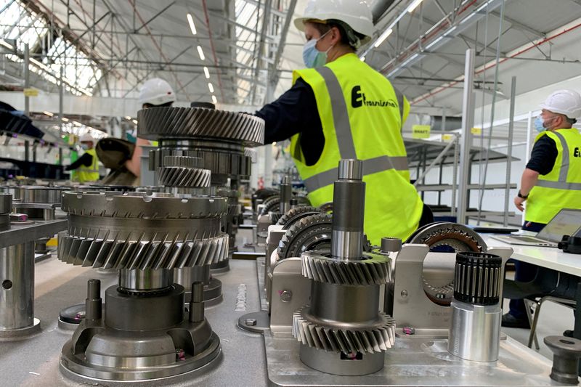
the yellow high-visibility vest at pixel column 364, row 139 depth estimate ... 192 cm
